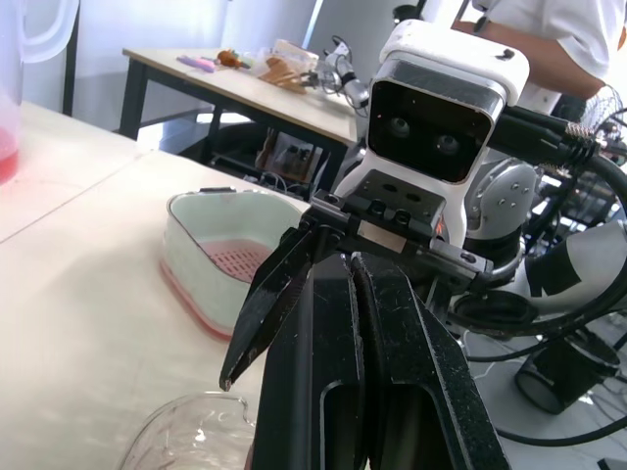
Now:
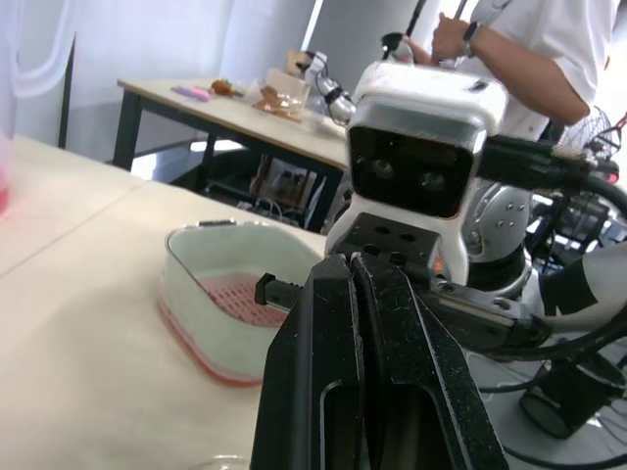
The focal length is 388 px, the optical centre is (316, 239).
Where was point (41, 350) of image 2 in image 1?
[51, 302]
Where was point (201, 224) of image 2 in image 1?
[202, 190]
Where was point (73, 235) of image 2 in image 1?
[80, 199]
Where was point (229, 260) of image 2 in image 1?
[229, 227]
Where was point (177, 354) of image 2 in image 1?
[178, 312]
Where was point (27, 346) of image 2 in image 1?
[39, 298]
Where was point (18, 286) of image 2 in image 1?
[28, 244]
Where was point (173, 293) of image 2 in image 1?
[175, 254]
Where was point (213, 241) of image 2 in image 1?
[213, 207]
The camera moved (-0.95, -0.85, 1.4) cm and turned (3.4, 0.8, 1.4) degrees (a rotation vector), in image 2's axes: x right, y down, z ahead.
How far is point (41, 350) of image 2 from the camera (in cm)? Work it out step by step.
Match in image 1: (51, 302)
Lens distortion: small
Corrected for the turn = (51, 302) rotated by (-3.4, -0.8, -1.4) degrees = (42, 333)
Parallax in y = 333 − 350 = -17 px
Pixels from centre = 333 − 239 = 94 px
Depth = (focal length × move down − pixels from centre × move ahead) ÷ parallax = (388 × (-0.85) − 94 × 1.4) ÷ (-17) = (-329.8 − 131.6) ÷ (-17) = -461.4 ÷ (-17) = 27.1 cm
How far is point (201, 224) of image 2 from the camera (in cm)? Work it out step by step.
Match in image 1: (202, 190)
Lens distortion: small
Corrected for the turn = (202, 190) rotated by (-3.4, -0.8, -1.4) degrees = (196, 216)
Parallax in y = 216 − 224 = -8 px, too small to triangulate
Estimated depth ≈ 38.3 cm
